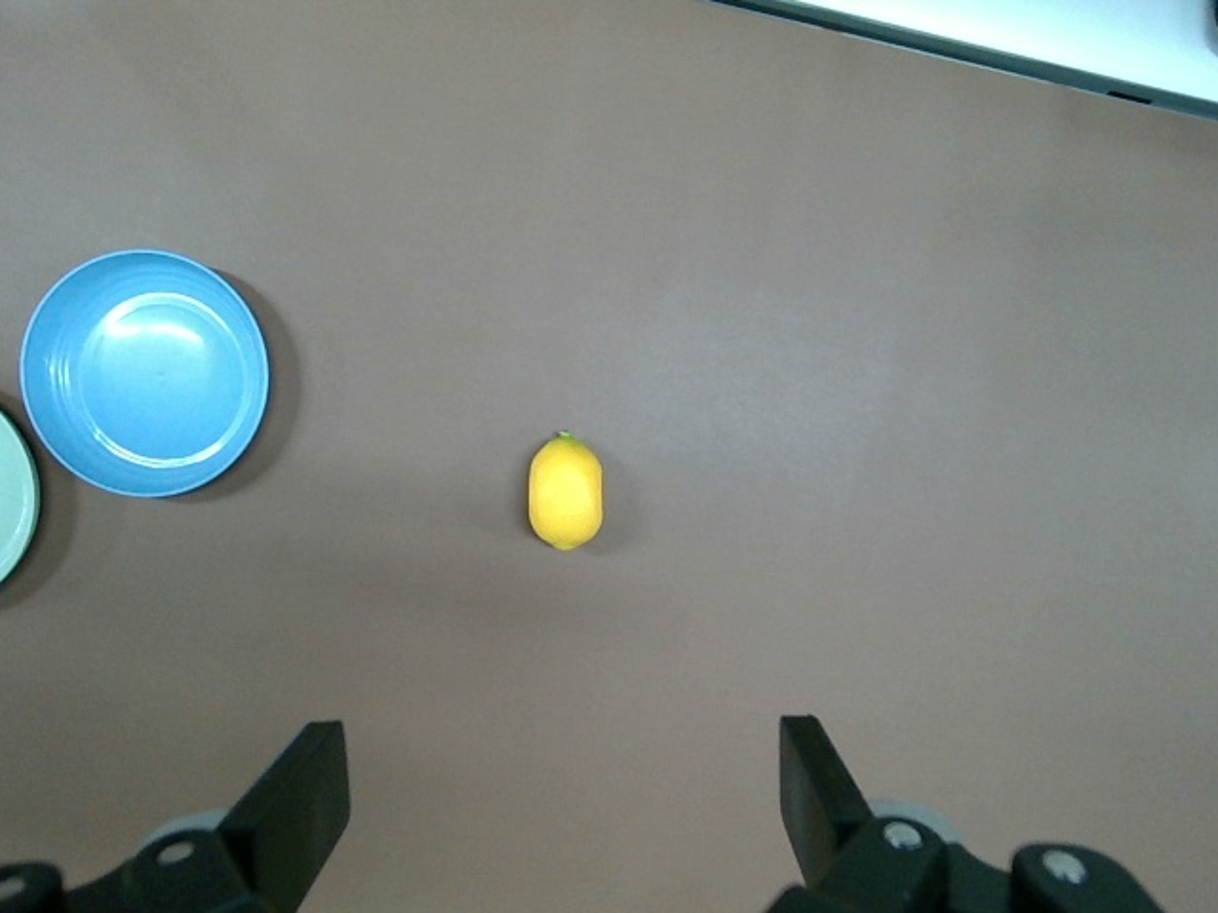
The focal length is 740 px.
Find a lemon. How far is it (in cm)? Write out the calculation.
Pixel: (566, 489)
Endpoints: (566, 432), (566, 550)
Size in pixels = 550 − 432 = 118 px
Actual size ≈ 9.1 cm
Depth = focal length × actual size / size in pixels = 740 × 9.1 / 118 = 57.1 cm
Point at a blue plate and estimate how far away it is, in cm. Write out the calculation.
Pixel: (145, 375)
Endpoints: (19, 373), (271, 373)
Size in pixels = 271 − 19 = 252 px
Actual size ≈ 19.9 cm
Depth = focal length × actual size / size in pixels = 740 × 19.9 / 252 = 58.4 cm
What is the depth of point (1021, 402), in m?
0.610
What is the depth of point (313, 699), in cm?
61.8
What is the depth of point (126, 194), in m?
0.603
